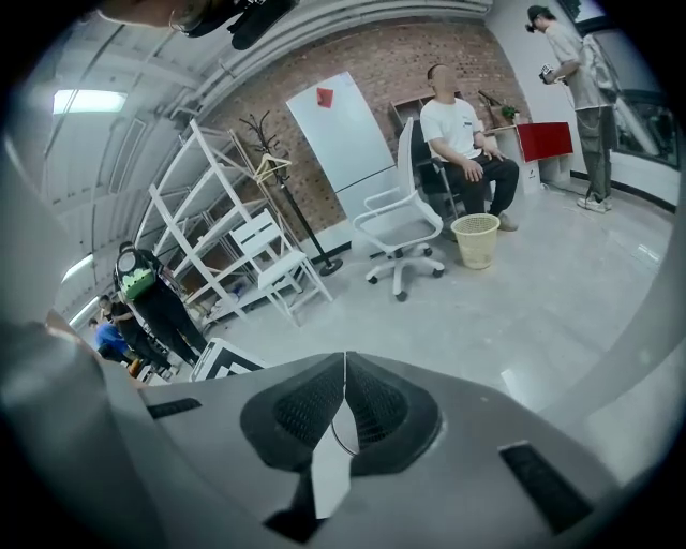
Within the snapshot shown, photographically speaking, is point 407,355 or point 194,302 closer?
point 407,355

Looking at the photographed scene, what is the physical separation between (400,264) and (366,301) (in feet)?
1.09

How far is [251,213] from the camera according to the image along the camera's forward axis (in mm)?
1746

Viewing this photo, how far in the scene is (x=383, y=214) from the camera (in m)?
1.08

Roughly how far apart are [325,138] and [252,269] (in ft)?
6.53

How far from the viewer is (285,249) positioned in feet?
6.23

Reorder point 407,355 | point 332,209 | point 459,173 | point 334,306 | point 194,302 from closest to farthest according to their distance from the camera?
1. point 407,355
2. point 459,173
3. point 334,306
4. point 332,209
5. point 194,302

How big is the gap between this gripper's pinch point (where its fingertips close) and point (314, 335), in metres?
1.01

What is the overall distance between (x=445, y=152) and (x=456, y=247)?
2.147 feet

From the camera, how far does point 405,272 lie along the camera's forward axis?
1.11 meters

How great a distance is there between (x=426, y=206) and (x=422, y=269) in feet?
1.64

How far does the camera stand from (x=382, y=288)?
1.10m

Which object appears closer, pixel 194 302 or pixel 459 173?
pixel 459 173

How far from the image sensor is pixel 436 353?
0.58 metres

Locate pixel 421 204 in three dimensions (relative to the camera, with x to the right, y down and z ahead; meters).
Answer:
(0.351, -0.317, 0.656)

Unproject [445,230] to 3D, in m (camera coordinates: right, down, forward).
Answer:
(0.920, -0.404, 1.302)

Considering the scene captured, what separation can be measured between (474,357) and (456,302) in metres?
0.30

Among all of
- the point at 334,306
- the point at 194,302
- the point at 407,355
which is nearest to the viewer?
the point at 407,355

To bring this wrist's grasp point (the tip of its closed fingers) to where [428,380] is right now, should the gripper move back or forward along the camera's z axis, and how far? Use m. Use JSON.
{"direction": "back", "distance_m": 0.040}

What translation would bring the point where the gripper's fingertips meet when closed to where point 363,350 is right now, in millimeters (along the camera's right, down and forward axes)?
(109, 329, 667)

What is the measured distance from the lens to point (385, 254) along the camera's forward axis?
1467mm

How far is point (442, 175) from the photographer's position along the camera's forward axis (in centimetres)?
83.8

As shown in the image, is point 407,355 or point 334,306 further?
point 334,306

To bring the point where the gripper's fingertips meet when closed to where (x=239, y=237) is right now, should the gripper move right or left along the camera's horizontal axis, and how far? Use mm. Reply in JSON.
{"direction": "left", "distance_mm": 836}

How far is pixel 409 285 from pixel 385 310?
235 mm

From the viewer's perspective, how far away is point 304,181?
1.68 metres

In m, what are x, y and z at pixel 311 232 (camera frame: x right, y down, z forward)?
(-0.323, -0.426, 1.576)
